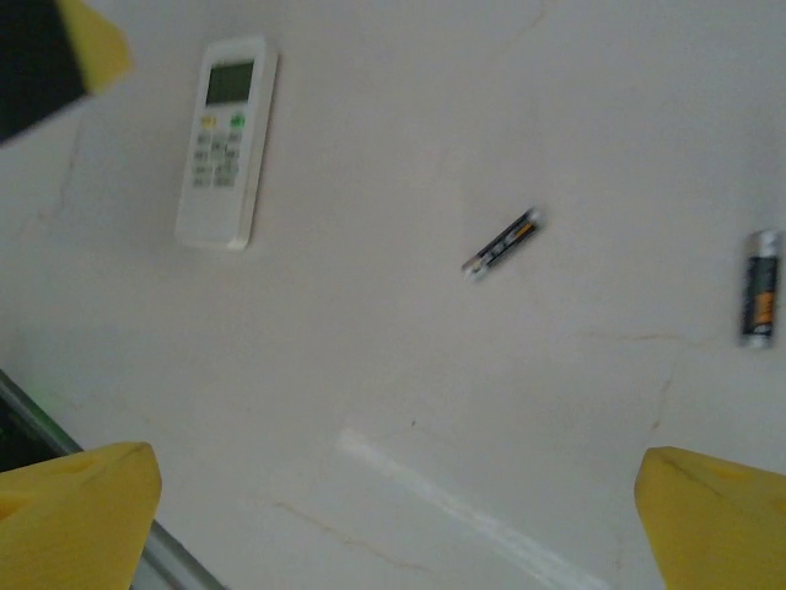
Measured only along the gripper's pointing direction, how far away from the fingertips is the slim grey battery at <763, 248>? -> About 9 centimeters
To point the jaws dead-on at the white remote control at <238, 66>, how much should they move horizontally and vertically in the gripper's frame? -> 10 centimeters to the left; 6 centimeters up
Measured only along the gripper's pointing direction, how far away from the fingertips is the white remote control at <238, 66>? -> About 26 centimeters
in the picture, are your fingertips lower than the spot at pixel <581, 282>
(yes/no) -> Yes
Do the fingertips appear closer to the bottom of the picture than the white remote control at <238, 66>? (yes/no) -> Yes
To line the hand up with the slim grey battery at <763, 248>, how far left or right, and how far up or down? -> 13 centimeters to the right, 1 centimeter up
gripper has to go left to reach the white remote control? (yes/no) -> Yes
